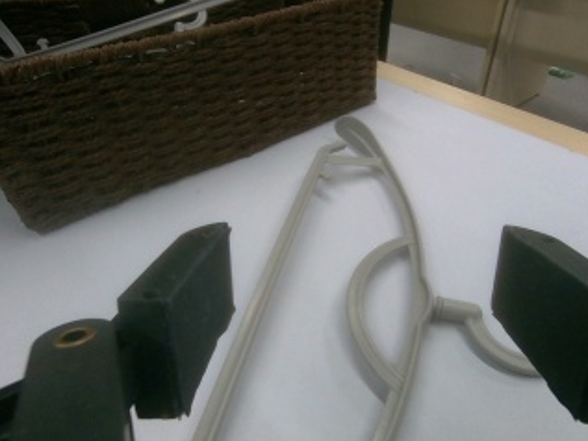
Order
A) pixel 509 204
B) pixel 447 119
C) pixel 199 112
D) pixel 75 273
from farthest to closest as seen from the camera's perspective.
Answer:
pixel 447 119
pixel 199 112
pixel 509 204
pixel 75 273

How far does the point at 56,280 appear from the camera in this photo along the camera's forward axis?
0.289 m

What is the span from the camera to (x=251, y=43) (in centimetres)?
35.0

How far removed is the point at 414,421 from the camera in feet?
0.644

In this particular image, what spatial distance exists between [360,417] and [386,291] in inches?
3.32

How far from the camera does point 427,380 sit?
0.694 ft

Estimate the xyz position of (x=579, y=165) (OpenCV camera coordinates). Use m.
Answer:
(0.268, -0.051, 0.356)

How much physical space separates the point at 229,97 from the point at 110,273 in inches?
6.93

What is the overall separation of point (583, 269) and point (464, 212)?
0.843 ft

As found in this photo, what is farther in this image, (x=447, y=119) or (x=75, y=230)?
(x=447, y=119)

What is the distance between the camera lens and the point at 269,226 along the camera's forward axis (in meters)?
0.318

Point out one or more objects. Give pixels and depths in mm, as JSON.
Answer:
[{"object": "basket", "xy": [164, 100], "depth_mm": 330}]

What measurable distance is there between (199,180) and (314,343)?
0.200m

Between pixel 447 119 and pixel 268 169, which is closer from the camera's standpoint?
pixel 268 169

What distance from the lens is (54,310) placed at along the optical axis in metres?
0.268

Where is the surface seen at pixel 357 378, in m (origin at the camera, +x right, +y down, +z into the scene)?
(0.034, 0.086, 0.216)

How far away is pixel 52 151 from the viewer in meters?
0.303

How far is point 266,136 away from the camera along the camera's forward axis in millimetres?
403
